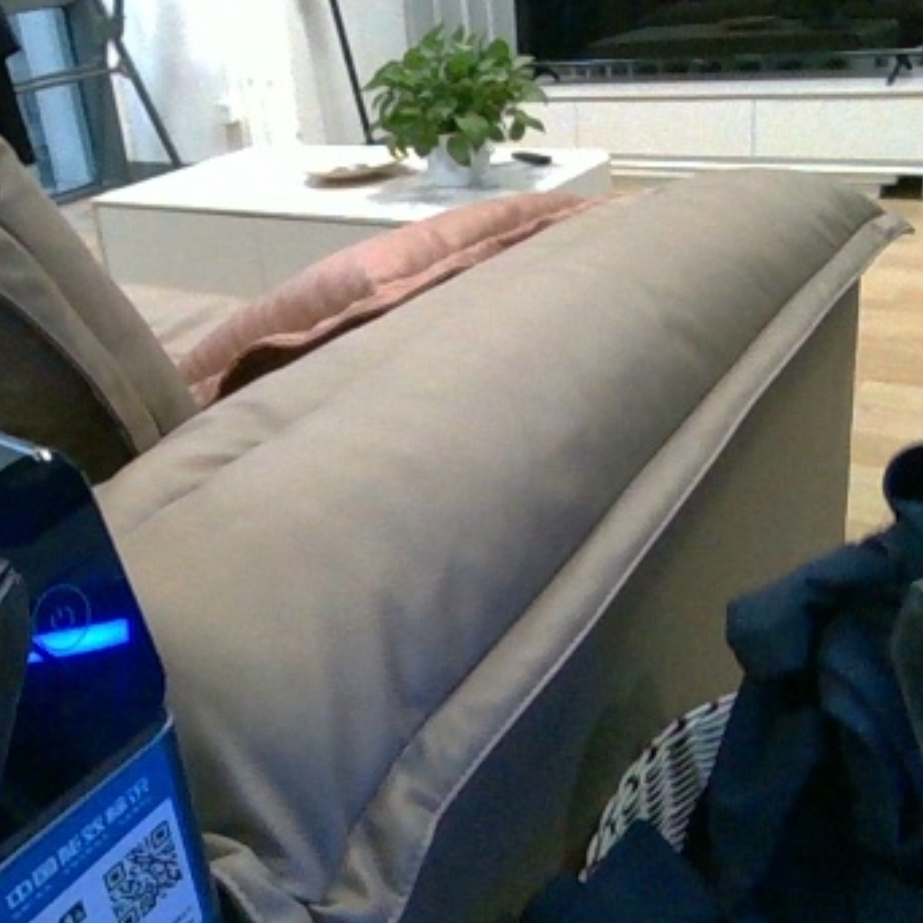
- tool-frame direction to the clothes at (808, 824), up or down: down
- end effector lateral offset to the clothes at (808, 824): right: 18.6 centimeters
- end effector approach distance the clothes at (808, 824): 22.6 centimeters
